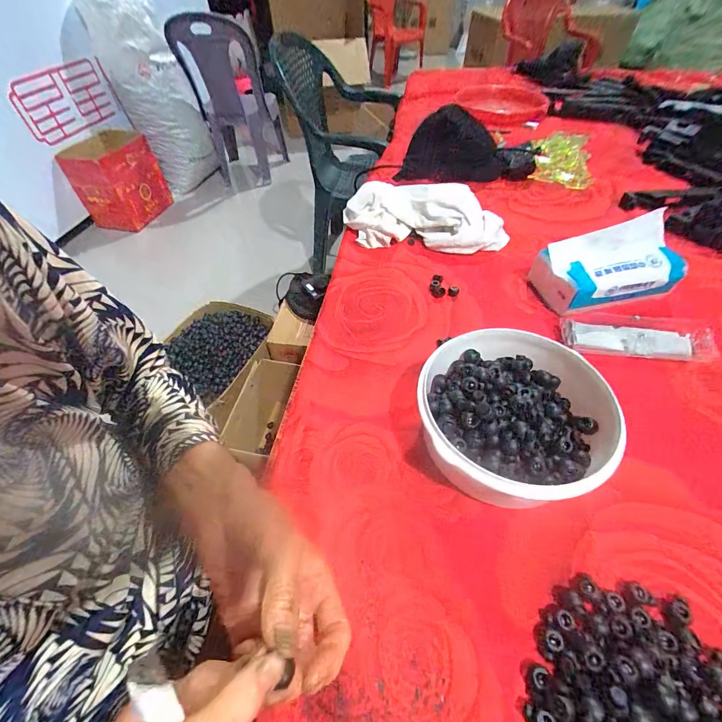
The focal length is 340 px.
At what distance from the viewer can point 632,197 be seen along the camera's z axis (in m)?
0.590

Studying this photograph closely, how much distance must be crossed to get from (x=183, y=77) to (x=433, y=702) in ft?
6.741

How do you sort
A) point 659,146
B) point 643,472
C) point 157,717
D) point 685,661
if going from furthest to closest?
point 659,146, point 643,472, point 685,661, point 157,717

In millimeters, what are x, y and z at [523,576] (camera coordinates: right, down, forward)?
(131, 173, 275)

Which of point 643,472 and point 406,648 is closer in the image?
point 406,648

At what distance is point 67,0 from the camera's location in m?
1.198

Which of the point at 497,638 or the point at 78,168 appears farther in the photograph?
the point at 78,168

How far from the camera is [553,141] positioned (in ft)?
2.426

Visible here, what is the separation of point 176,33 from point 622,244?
69.38 inches

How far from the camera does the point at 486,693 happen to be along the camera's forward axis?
23.2cm

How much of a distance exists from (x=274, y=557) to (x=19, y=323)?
0.642 feet

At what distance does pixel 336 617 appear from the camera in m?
0.219

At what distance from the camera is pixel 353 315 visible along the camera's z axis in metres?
0.457

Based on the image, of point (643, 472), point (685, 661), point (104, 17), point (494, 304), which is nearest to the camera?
point (685, 661)

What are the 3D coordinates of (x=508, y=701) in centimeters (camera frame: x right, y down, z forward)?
(9.9, 22.8, 22.9)

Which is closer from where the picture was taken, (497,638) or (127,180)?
(497,638)

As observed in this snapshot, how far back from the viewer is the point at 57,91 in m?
1.273

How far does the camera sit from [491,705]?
0.750ft

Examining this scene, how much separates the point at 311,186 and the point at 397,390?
70.19 inches

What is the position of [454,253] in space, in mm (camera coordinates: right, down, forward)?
(148, -170, 539)

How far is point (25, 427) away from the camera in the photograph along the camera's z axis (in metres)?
0.205

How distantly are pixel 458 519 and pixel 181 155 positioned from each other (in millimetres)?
1999

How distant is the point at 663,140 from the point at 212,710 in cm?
105.0
